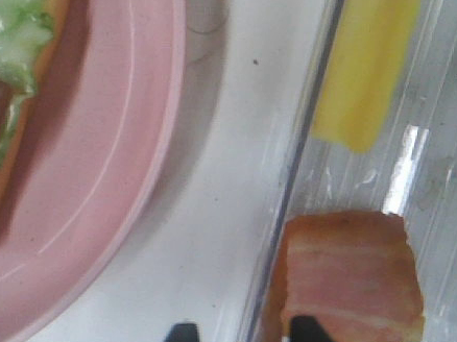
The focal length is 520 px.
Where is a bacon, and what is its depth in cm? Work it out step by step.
Position in the image: (344, 272)
Opposite edges: (272, 285), (418, 285)
Size in pixels = 418 - 272 = 146 px
Physical size: about 5.0 cm
Depth = focal length * physical size / size in pixels = 520 * 5.0 / 146 = 17.8 cm
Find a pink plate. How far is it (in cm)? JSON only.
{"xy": [94, 146], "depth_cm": 16.3}
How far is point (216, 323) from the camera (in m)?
0.184
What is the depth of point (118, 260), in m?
0.179
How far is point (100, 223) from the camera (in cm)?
15.4
